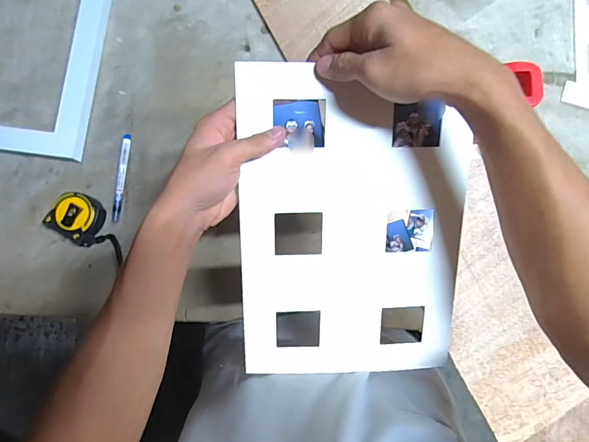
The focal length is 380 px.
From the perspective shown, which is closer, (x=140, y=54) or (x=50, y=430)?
(x=50, y=430)

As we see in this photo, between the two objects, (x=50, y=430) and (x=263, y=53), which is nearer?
(x=50, y=430)

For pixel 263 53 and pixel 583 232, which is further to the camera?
pixel 263 53

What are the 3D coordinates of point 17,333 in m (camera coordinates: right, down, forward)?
(-0.984, 0.398, 1.352)

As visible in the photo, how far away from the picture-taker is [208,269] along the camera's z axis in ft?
1.90

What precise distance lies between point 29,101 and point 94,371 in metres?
0.51

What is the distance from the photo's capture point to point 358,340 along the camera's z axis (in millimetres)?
378

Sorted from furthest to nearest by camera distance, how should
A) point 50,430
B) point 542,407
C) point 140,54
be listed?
point 140,54, point 542,407, point 50,430

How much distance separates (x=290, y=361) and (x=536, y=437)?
0.39 meters

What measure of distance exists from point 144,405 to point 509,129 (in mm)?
340

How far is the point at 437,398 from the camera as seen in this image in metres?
0.39

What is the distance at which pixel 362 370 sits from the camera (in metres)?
0.38

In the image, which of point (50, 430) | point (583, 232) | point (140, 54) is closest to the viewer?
point (583, 232)

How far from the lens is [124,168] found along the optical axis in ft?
1.90

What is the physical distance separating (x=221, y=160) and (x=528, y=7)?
0.58 m

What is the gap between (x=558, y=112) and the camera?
0.57m

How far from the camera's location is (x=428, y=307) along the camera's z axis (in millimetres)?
377

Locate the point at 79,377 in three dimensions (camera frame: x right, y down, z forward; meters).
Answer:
(-0.160, 0.116, 0.284)

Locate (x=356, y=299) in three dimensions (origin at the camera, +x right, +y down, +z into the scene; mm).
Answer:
(60, 76, 369)

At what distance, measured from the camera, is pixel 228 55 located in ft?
1.96

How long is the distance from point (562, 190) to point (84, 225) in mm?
560

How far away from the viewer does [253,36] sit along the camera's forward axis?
596 mm

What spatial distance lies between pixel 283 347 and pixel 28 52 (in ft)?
2.02
